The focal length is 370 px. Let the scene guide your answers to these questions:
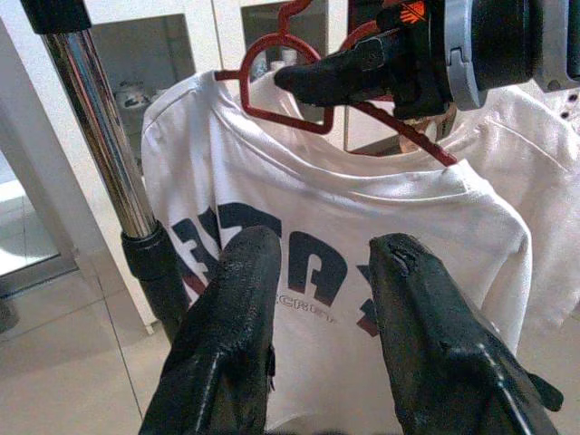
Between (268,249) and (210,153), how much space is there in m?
0.276

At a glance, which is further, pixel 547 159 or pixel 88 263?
pixel 88 263

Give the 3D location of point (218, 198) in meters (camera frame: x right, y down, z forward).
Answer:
(-0.072, -0.020, 0.357)

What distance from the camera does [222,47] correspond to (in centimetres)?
77.4

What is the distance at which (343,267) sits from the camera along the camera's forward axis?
1.137ft

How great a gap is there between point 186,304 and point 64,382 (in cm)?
81.0

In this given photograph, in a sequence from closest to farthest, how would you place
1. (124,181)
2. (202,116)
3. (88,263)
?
(124,181), (202,116), (88,263)

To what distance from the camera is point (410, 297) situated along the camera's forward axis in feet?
0.231

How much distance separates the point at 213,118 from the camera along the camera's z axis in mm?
323

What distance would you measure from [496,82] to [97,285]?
3.922 ft

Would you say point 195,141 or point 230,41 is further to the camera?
point 230,41

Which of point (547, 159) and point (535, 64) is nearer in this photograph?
point (535, 64)

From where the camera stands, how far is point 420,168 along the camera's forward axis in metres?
0.258

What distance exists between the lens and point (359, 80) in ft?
0.654

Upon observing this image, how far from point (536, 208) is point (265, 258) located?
314 millimetres

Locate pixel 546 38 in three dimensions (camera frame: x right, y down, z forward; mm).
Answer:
(107, -76, 152)

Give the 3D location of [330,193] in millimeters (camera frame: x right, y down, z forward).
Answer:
(30, -21, 295)

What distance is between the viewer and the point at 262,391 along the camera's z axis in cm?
7.2

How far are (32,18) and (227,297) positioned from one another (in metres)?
0.184

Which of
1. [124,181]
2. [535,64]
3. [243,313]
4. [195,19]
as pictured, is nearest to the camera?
[243,313]

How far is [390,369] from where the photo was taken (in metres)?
0.083

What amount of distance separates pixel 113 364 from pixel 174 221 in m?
0.702

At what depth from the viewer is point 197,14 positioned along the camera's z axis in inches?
28.31
